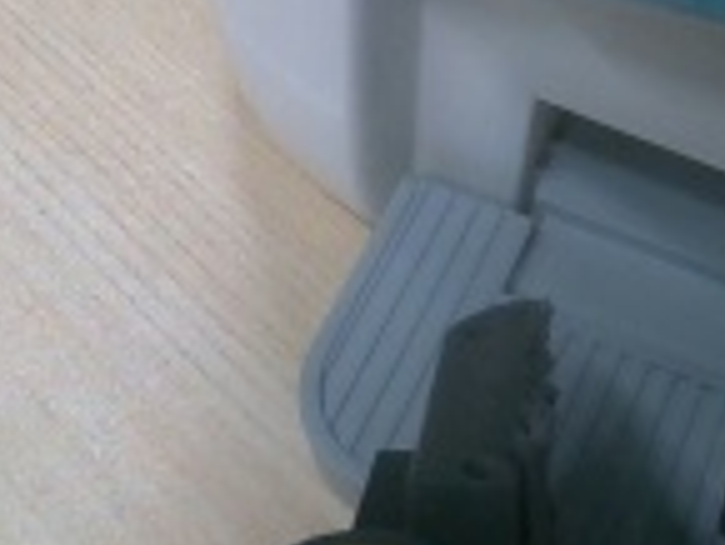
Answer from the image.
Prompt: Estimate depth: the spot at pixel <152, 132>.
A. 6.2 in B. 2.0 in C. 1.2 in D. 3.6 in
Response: A

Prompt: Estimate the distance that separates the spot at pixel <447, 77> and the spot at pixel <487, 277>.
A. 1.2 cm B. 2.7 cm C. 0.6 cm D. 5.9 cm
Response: B

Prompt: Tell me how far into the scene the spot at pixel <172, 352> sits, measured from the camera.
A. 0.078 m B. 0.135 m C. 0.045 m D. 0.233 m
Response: B

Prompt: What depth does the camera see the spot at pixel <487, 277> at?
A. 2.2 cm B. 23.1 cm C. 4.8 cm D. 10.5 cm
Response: D

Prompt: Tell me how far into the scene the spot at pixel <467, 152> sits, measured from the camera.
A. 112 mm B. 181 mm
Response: A

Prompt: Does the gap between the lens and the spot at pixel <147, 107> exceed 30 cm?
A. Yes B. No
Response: B

